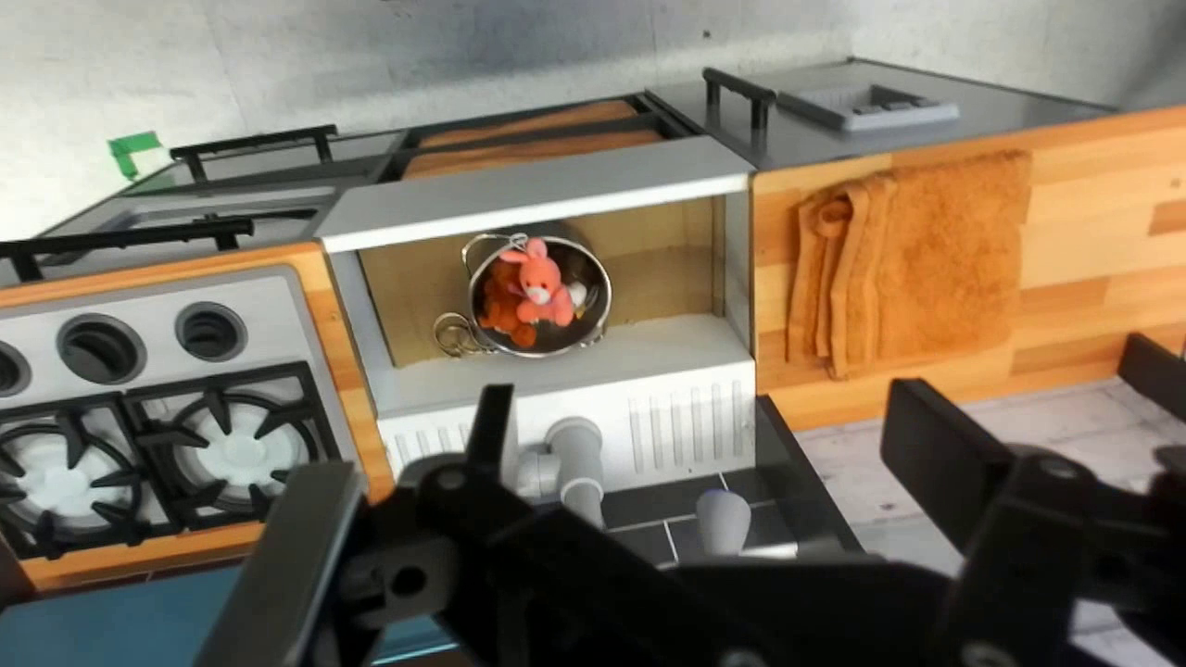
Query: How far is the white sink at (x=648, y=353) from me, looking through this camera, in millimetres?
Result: approximately 618 millimetres
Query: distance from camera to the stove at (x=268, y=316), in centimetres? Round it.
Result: approximately 50 centimetres
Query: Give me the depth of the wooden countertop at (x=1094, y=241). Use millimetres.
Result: approximately 564 millimetres
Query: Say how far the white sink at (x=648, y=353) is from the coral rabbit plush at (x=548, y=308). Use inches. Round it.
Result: approximately 4 inches
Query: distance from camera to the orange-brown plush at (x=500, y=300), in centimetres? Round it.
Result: approximately 59 centimetres
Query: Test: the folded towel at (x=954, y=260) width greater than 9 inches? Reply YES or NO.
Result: NO
